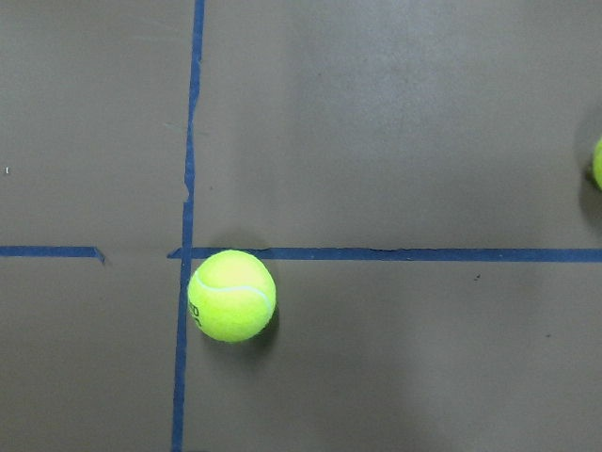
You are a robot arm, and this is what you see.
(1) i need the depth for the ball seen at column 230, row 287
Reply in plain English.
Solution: Looks like 12.2 inches.
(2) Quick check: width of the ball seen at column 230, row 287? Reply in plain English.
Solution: 2.5 inches or so.
